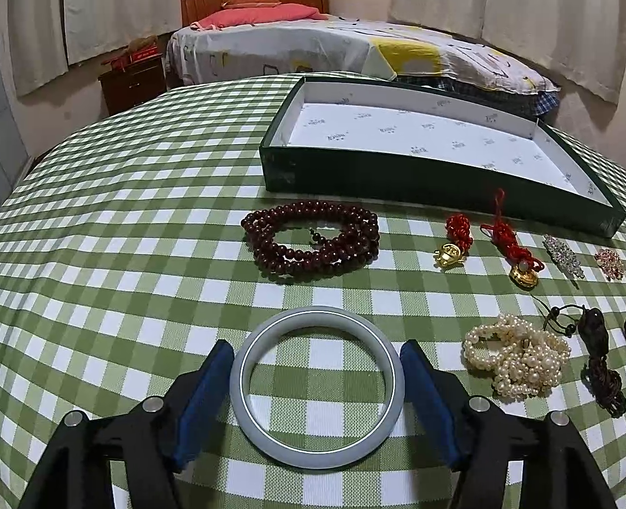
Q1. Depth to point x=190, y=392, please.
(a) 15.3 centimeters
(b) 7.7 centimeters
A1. (b) 7.7 centimeters

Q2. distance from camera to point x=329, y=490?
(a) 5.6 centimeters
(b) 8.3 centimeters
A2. (b) 8.3 centimeters

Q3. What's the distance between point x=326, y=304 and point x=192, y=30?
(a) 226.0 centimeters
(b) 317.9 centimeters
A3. (a) 226.0 centimeters

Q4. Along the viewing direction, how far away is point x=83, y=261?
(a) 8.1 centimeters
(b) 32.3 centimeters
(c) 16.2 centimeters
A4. (c) 16.2 centimeters

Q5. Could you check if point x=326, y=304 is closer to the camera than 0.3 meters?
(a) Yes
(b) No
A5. (a) Yes

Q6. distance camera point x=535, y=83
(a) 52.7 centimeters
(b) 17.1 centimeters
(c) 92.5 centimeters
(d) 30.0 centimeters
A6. (c) 92.5 centimeters

